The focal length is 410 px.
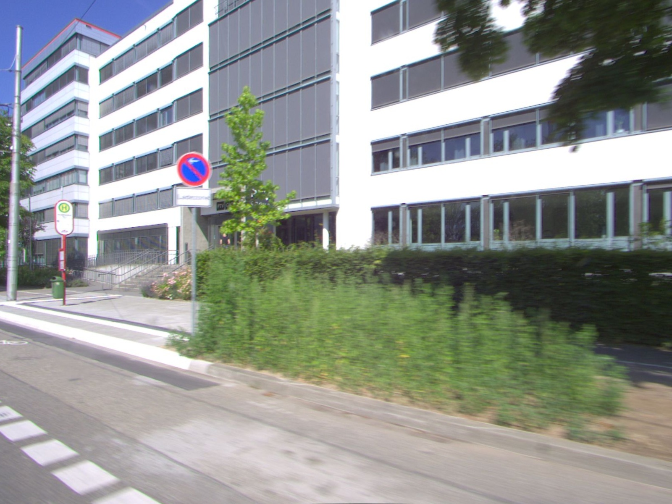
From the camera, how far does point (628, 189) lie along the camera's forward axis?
13.3 metres

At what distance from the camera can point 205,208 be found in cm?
2683

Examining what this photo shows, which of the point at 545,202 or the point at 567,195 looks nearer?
the point at 567,195

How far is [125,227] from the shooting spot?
123 feet

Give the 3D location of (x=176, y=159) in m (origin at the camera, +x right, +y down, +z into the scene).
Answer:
(-2.98, -1.67, 7.94)

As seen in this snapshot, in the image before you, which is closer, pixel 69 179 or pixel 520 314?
pixel 520 314

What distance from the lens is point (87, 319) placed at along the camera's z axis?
1113 cm

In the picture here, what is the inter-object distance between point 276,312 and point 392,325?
7.73 feet

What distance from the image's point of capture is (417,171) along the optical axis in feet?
60.9

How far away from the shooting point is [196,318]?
726 cm

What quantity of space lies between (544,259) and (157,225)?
31.4m

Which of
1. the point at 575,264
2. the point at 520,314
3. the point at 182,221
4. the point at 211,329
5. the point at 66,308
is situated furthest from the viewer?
the point at 182,221

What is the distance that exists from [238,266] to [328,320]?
835cm

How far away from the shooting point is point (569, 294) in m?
7.44

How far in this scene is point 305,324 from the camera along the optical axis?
5688mm

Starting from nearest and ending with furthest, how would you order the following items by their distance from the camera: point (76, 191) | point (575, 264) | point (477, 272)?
point (575, 264)
point (477, 272)
point (76, 191)

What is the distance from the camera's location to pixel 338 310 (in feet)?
17.8

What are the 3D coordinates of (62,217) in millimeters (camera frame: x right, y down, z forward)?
(-9809, -1173, 15454)

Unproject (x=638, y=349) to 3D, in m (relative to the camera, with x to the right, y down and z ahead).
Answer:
(5.16, 1.60, 6.72)

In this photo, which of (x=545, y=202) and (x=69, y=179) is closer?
(x=545, y=202)

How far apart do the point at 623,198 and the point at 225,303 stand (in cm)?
1350

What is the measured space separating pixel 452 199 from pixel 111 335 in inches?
531

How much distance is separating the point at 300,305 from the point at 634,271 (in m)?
5.70
